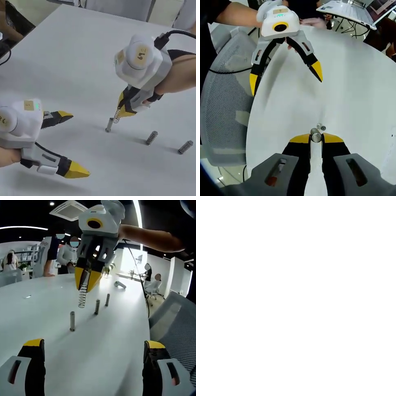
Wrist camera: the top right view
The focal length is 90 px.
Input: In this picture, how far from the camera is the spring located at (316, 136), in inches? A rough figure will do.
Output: around 4 inches
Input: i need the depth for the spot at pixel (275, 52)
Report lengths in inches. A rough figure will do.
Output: around 12 inches
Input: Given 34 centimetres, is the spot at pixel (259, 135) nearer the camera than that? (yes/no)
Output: yes
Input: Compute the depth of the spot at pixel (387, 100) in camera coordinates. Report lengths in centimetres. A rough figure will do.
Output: around 22 centimetres
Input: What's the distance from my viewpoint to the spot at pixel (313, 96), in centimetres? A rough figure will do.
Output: around 25 centimetres
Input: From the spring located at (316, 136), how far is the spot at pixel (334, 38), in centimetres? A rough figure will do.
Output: around 43 centimetres
